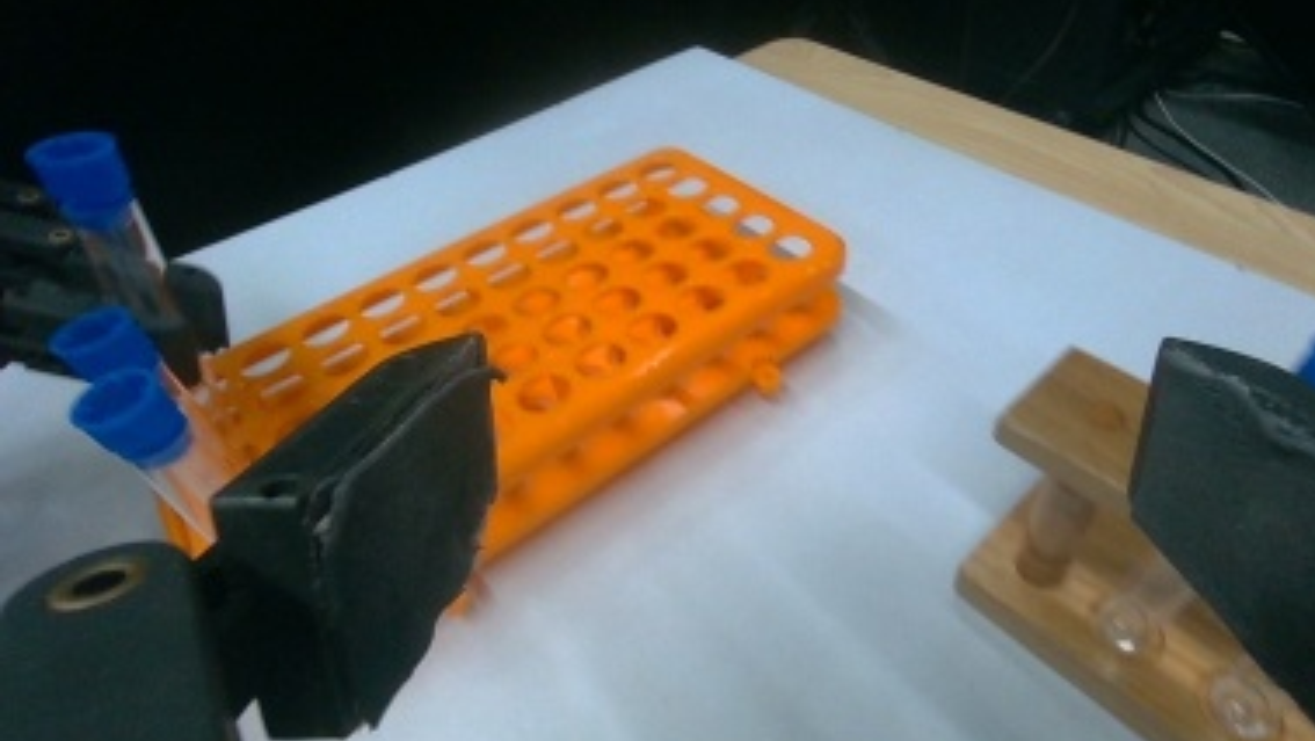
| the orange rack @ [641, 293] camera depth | 0.286 metres |
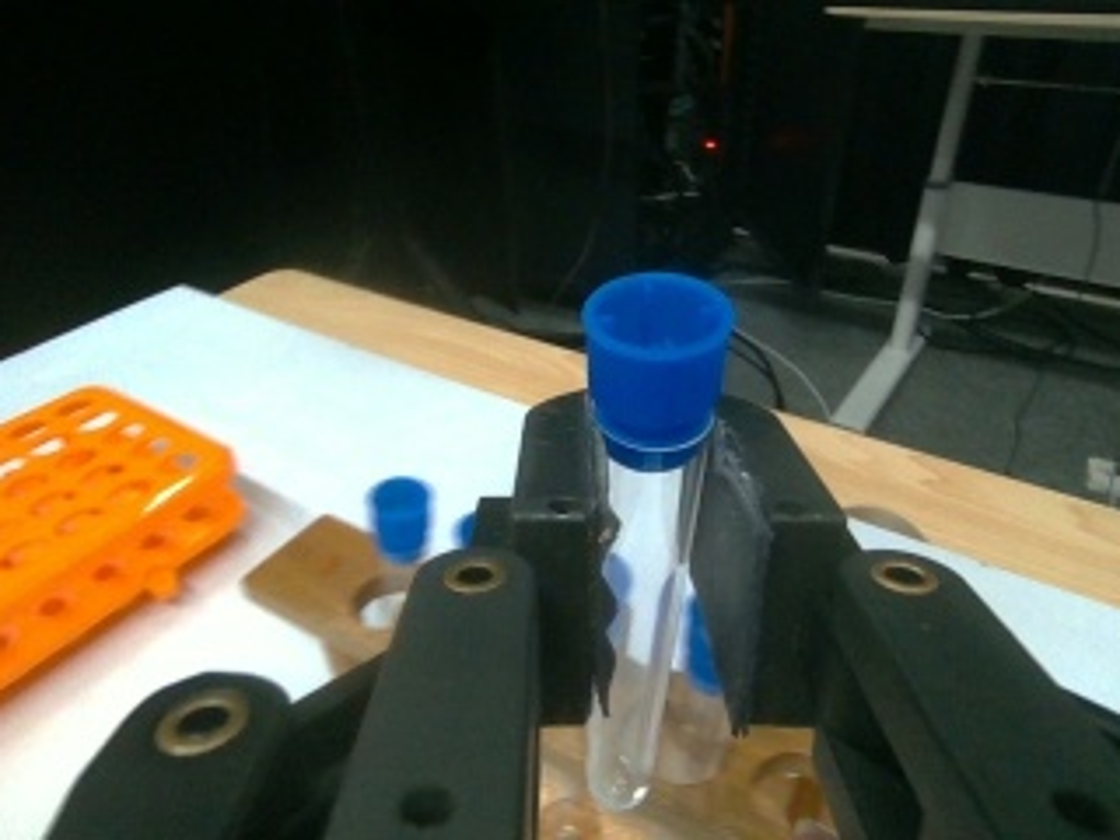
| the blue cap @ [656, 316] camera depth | 0.076 metres |
